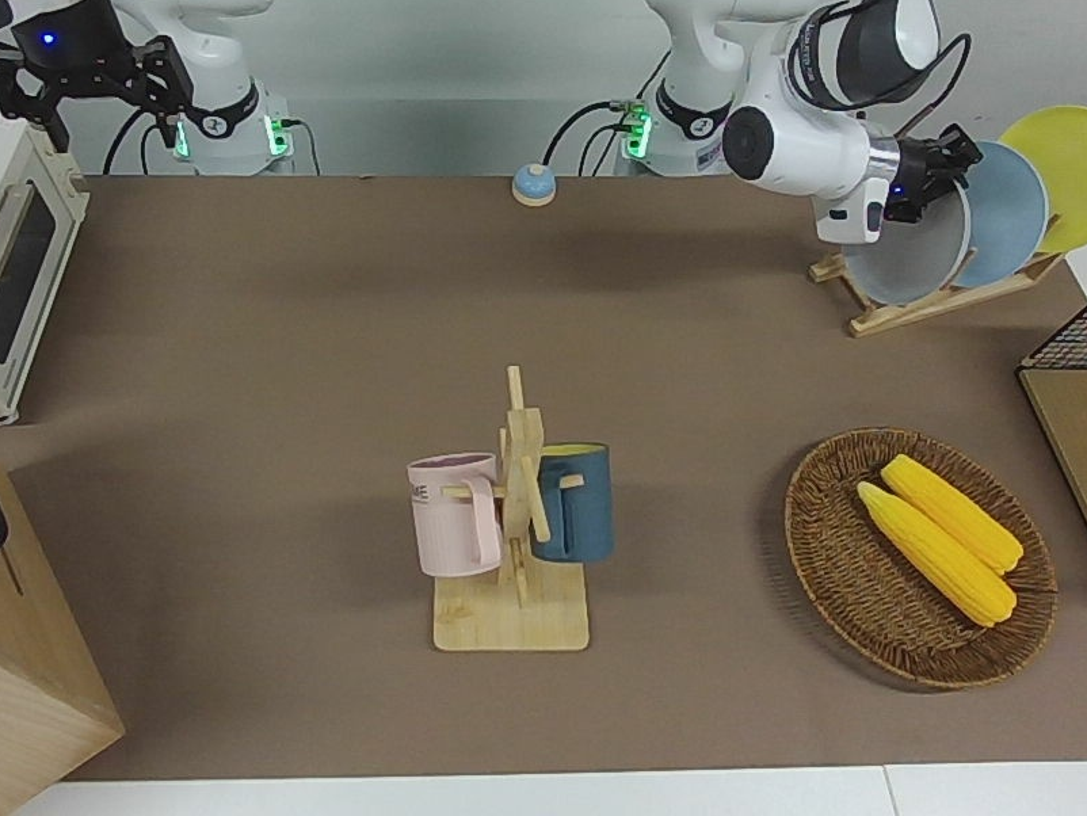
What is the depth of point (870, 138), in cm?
85.3
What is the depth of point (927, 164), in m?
0.90
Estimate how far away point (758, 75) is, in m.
0.85
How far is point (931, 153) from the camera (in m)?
0.91
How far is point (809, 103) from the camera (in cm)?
83.1
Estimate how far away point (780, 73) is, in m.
0.83
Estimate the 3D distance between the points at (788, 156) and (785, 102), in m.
0.06
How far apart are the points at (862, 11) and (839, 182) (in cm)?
17.2
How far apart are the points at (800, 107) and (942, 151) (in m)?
0.21
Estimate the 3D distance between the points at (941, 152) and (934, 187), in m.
0.06
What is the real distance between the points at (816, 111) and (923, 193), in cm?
21.3
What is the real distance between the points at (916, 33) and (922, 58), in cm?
2.3
